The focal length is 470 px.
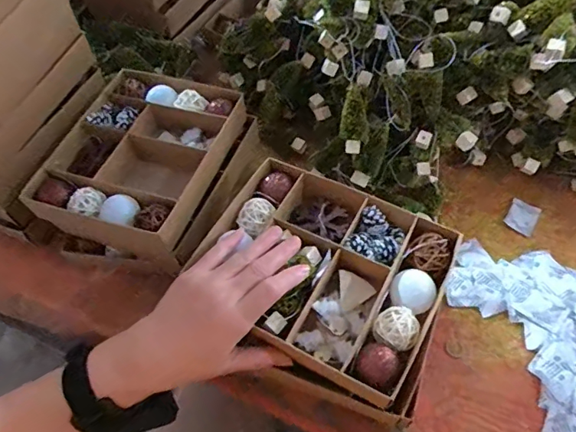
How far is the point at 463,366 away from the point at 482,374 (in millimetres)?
19

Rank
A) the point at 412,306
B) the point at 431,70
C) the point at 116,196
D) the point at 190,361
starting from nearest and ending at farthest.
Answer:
the point at 190,361 < the point at 412,306 < the point at 116,196 < the point at 431,70

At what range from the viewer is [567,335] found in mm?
481

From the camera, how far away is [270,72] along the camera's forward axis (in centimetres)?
63.5

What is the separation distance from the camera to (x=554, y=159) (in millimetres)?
596

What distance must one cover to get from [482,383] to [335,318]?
0.181 meters

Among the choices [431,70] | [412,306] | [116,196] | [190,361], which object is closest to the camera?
[190,361]

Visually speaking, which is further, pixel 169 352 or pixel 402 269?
pixel 402 269

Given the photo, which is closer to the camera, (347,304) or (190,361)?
(190,361)

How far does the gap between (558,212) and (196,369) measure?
473 millimetres

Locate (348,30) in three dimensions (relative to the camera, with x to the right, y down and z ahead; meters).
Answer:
(0.069, -0.212, 0.542)

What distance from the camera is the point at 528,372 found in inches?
18.70

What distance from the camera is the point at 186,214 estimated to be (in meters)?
0.491

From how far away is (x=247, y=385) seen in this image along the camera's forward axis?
47.0cm

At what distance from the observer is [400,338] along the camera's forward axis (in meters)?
0.387

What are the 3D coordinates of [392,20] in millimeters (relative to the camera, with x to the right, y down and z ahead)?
(123, -229, 557)

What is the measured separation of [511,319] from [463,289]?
0.056 m

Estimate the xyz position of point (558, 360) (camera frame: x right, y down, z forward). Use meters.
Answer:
(0.268, 0.143, 0.471)

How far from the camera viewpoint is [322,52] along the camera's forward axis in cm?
58.9

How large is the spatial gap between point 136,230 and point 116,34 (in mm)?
373

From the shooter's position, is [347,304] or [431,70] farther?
[431,70]

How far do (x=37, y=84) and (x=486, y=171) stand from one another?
540mm

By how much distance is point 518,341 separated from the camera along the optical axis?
49.2 centimetres
